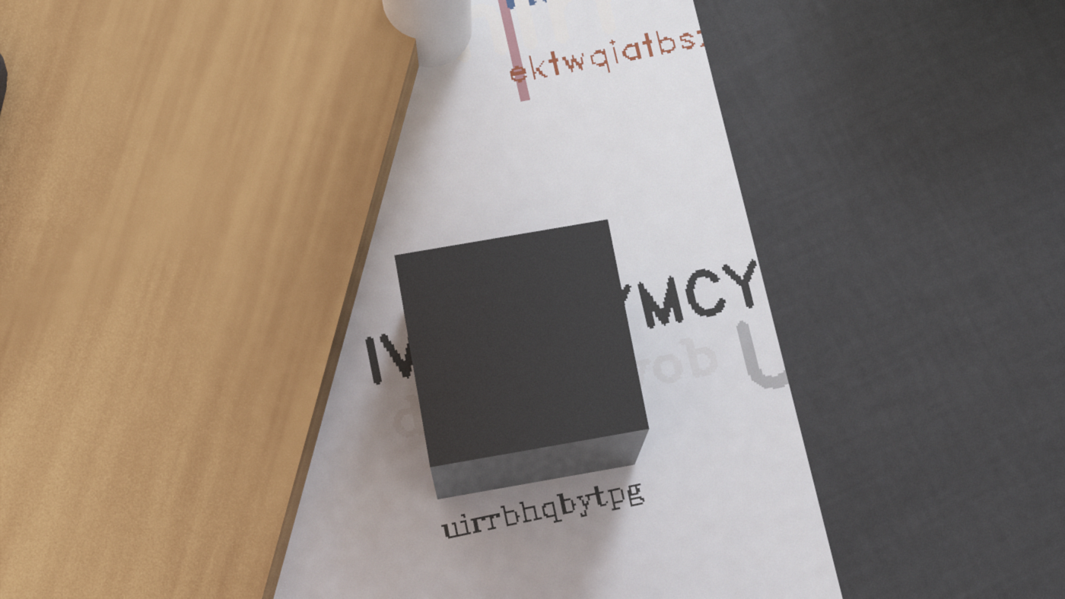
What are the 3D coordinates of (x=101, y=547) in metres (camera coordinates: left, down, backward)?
(0.074, 0.043, -0.334)

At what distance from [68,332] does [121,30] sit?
58mm

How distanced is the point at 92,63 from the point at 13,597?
0.098 m

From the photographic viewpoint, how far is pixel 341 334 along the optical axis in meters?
0.353

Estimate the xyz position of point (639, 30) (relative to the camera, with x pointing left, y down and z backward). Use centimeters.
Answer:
(-2.1, -5.2, -37.4)

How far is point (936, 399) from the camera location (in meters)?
0.357

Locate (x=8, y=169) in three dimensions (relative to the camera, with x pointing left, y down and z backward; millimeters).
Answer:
(95, -23, -350)

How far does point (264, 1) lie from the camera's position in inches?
14.12

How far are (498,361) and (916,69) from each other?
11.0 centimetres

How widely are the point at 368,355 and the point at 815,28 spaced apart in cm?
10.7

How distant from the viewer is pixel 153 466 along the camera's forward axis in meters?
0.337

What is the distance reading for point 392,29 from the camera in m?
0.358

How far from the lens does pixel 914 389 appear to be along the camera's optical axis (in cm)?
35.7

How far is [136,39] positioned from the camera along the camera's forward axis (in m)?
0.356

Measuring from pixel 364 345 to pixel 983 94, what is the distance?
0.128 metres

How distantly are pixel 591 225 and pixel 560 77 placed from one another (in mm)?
54

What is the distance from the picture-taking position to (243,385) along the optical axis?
341 millimetres

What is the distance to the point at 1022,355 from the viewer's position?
359 mm
